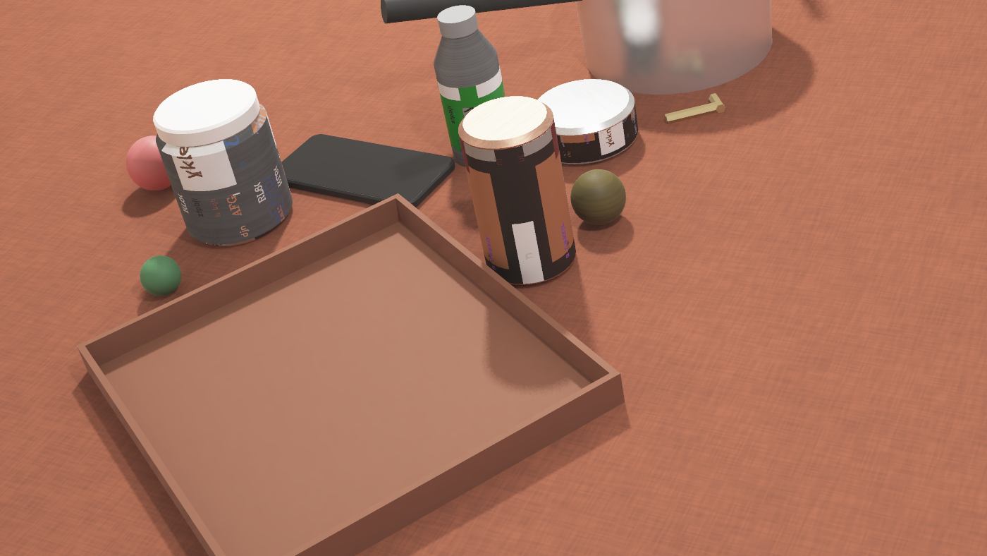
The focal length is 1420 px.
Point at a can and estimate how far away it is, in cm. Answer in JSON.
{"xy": [518, 189], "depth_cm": 96.4}
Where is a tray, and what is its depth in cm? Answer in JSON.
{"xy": [343, 387], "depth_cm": 95.5}
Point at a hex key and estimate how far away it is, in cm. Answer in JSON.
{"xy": [696, 111], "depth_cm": 116.0}
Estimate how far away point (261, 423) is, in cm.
93.9
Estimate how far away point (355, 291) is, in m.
1.042
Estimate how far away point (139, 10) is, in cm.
153.9
